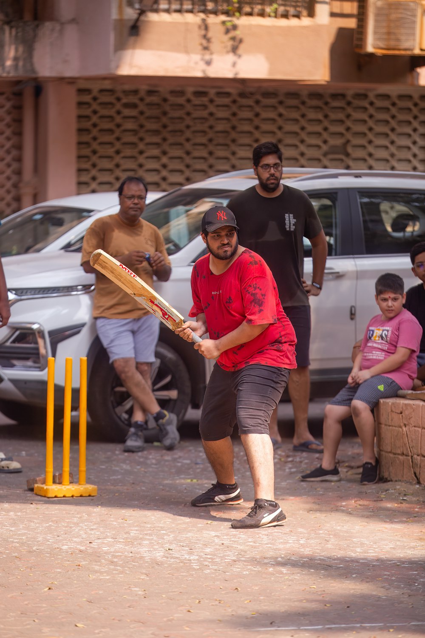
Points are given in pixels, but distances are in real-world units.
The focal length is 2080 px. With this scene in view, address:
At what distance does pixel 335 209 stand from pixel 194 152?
1426 cm

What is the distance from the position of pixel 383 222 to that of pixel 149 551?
25.5ft

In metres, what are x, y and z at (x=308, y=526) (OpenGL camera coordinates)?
(0.52, -1.13, -11.32)

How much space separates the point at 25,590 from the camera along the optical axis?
28.4ft

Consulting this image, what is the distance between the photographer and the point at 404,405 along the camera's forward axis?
1320cm

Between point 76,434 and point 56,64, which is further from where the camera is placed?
point 56,64

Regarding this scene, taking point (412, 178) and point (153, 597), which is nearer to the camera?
point (153, 597)

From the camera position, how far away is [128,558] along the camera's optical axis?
9740 mm

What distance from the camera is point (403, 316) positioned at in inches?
544

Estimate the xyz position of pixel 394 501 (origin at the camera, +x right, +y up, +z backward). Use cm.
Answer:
(111, -111, -1264)

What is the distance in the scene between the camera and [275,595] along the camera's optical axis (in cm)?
863

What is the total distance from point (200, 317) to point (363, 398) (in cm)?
199

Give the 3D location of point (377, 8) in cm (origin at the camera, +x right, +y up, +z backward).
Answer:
(225, 424, -2837)

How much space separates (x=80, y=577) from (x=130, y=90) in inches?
863

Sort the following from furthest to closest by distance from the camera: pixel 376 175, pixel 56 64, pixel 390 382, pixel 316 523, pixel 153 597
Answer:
pixel 56 64 → pixel 376 175 → pixel 390 382 → pixel 316 523 → pixel 153 597

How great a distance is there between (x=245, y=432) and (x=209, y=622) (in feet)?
11.0

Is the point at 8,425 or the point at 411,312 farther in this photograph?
the point at 8,425

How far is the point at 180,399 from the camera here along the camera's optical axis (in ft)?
54.4

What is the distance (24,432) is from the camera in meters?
17.7

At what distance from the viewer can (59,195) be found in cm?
3002

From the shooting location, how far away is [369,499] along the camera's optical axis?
1283 cm

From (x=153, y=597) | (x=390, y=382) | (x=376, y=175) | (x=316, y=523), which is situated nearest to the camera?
(x=153, y=597)

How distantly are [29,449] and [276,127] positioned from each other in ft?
53.0
